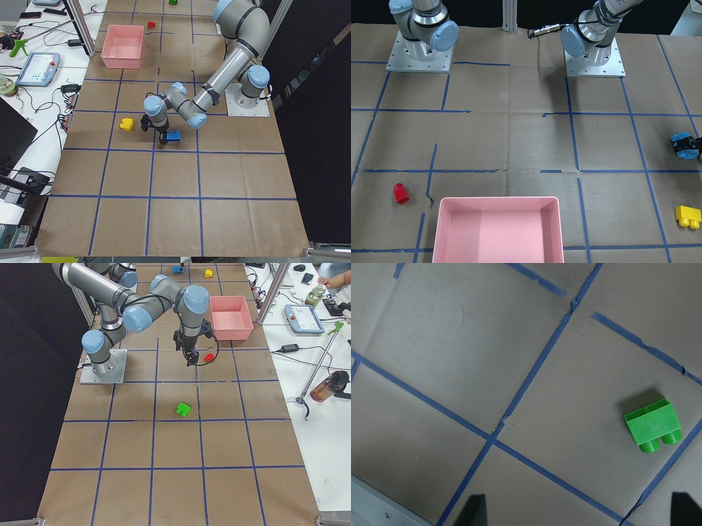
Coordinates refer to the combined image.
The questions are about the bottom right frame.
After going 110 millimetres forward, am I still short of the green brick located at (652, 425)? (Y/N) Y
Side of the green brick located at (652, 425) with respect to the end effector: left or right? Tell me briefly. I'm going with right.
